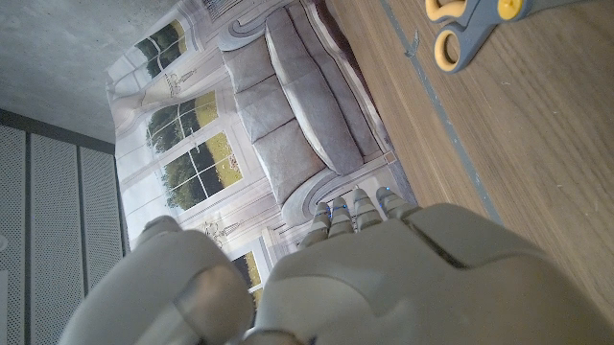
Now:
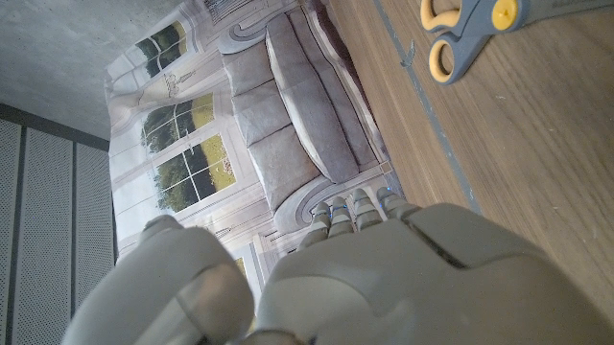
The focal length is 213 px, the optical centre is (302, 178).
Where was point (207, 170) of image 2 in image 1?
[214, 167]
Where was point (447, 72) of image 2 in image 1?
[453, 61]
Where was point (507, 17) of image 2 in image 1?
[513, 7]
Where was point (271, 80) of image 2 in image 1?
[273, 75]
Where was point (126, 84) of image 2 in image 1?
[127, 86]
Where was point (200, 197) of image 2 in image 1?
[207, 195]
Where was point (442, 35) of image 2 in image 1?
[448, 26]
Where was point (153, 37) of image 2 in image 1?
[152, 37]
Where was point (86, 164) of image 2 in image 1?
[91, 167]
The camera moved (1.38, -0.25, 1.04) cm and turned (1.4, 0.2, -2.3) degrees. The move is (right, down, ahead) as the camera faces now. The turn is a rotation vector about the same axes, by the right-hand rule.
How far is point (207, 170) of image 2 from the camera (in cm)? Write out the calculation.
Same point in image 1: (214, 167)
Lens distortion: small
Corrected for the turn = (214, 167) rotated by (-1.4, -0.2, 2.3) degrees = (214, 169)
Parallax in x = 214 - 207 = 7 px, too small to triangulate
Depth: about 64.5 cm
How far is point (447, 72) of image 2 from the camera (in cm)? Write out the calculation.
Same point in image 1: (453, 61)
Lens distortion: small, but non-square pixels can throw off triangulation
Depth: about 21.6 cm
